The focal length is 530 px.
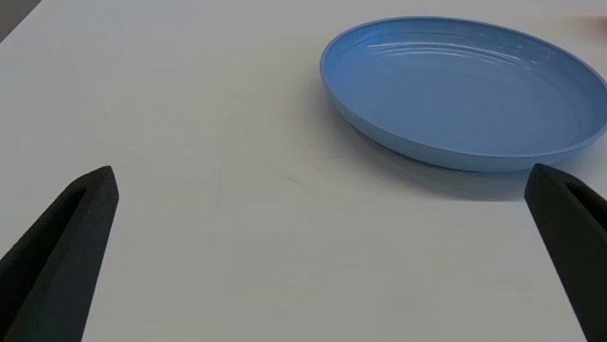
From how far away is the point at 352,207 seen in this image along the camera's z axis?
0.305 meters

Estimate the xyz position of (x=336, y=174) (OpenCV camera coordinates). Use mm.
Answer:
(20, 2, 329)

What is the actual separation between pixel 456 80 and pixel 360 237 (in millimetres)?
192

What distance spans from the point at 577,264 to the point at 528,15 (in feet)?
1.669

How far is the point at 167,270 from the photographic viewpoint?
0.262 meters

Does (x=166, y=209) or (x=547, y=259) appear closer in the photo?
(x=547, y=259)

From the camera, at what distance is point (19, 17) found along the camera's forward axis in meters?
0.629

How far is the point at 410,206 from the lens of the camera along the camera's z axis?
12.11 inches

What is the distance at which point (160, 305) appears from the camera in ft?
0.801

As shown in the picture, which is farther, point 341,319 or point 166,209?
point 166,209

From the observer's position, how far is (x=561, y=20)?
21.14 inches

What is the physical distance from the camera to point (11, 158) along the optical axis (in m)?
0.328

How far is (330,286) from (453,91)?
0.213m

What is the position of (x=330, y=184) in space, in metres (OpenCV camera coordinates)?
(0.016, 0.008, 0.321)

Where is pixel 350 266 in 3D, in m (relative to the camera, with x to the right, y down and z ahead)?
(0.024, 0.049, 0.269)

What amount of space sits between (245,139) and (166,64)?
12.8 centimetres

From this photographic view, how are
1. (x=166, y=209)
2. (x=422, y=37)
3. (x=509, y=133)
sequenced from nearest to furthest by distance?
(x=166, y=209) → (x=509, y=133) → (x=422, y=37)

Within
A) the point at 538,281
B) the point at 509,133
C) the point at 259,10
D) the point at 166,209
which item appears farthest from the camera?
the point at 259,10

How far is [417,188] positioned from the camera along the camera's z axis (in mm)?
320

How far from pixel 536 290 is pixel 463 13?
0.360 meters

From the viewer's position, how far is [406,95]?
0.398m

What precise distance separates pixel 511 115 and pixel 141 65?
28.8 cm

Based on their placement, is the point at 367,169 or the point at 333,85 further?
the point at 333,85
